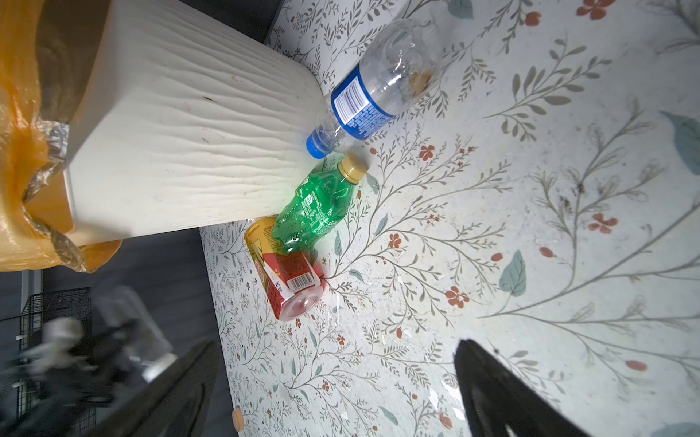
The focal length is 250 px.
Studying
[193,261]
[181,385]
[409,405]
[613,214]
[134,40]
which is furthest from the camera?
[193,261]

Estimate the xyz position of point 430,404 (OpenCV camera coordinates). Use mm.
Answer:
(92, 179, 244)

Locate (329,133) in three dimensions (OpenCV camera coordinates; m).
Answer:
(-0.009, -0.076, 0.252)

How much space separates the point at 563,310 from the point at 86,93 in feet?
1.124

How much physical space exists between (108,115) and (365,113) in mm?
191

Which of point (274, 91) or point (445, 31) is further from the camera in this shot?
point (274, 91)

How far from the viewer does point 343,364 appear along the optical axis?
33.5cm

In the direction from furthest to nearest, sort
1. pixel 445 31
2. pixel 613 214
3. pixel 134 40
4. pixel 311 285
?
pixel 311 285 > pixel 445 31 > pixel 134 40 > pixel 613 214

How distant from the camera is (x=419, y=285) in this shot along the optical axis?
24.6 centimetres

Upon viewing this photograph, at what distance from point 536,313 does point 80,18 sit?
363mm

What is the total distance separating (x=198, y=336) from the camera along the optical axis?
755 millimetres

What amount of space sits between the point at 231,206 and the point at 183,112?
0.108 metres

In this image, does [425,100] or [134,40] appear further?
[425,100]

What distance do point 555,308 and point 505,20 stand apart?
0.647ft

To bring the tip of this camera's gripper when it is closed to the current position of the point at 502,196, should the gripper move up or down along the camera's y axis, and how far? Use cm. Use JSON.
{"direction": "up", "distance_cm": 6.2}

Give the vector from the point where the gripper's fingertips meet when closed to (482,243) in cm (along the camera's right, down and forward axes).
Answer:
(12.0, -2.7, 10.7)

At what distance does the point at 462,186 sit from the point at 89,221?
31.0 centimetres

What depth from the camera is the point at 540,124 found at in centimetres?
17.0

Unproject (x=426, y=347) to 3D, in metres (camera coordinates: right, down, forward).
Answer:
(0.088, 0.125, 0.243)

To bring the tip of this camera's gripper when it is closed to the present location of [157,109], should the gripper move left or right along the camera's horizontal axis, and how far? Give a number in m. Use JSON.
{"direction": "left", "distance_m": 0.140}

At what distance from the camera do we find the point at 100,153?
0.175m

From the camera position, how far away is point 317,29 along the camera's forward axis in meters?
0.332

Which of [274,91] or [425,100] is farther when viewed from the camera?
[274,91]

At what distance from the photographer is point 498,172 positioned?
190 mm

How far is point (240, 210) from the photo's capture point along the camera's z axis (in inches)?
11.83

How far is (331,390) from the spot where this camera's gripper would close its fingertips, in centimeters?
32.5

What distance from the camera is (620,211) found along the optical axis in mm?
146
